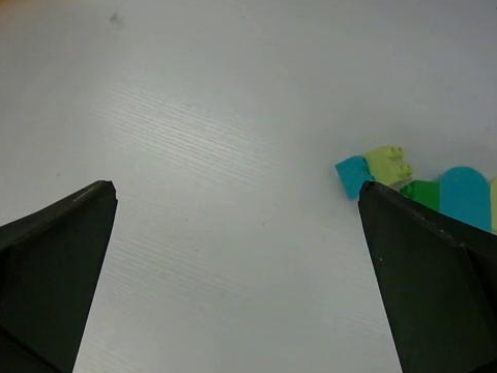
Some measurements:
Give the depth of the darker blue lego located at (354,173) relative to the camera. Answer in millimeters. 329 mm
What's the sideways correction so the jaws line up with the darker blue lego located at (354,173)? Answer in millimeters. 96 mm right
